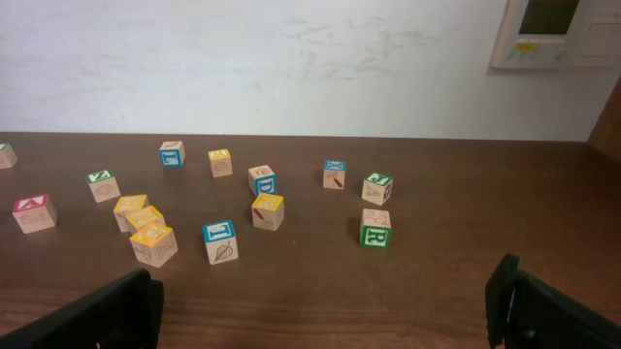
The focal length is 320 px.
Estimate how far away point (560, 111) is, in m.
0.609
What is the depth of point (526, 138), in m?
0.638
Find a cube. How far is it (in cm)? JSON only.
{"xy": [218, 232], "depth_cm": 32.4}
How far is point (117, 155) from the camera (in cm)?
54.4
